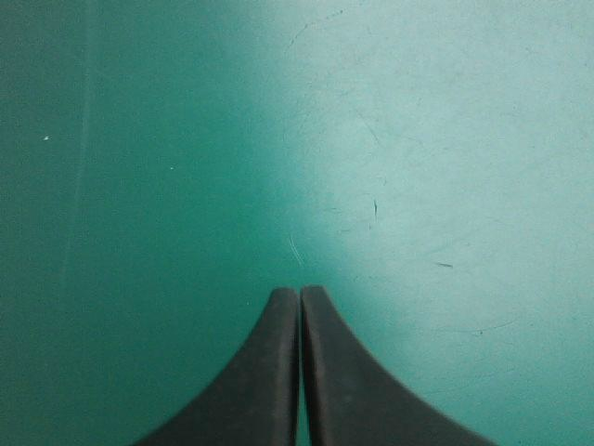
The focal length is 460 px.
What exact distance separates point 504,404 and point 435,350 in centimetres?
4.5

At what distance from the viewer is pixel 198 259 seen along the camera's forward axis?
27.8 centimetres

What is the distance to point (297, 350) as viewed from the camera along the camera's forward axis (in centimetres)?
10.2

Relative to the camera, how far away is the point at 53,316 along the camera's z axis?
0.922 ft

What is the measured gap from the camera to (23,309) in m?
0.283

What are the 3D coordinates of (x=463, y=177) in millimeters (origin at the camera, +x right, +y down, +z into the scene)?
(100, -13, 272)

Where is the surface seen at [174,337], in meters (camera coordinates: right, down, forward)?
(-0.071, 0.081, 0.273)

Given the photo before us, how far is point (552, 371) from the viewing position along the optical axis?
25.6 centimetres

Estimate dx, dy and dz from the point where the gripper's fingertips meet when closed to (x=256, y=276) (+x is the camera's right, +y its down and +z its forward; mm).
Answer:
(-24, 14, 154)

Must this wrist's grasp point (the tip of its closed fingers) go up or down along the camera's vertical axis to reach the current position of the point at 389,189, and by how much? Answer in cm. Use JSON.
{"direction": "up", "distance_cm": 3.8}

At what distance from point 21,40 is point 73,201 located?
0.381 feet

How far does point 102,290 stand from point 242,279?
86mm

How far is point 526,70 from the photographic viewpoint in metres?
0.277

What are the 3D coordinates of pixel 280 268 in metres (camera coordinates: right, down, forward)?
(-0.008, 0.040, 0.274)

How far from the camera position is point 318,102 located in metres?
0.285

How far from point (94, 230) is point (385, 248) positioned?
17.8 centimetres

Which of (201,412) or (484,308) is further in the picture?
(484,308)

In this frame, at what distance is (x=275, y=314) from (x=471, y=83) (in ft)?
0.761

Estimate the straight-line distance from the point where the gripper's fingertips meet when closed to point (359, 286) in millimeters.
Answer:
154

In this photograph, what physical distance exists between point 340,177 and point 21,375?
8.87 inches

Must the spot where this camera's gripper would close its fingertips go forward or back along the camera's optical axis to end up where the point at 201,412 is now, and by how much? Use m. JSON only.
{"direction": "back", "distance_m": 0.053}

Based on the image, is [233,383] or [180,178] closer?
[233,383]

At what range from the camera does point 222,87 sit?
29.1 cm

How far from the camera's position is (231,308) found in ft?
0.895
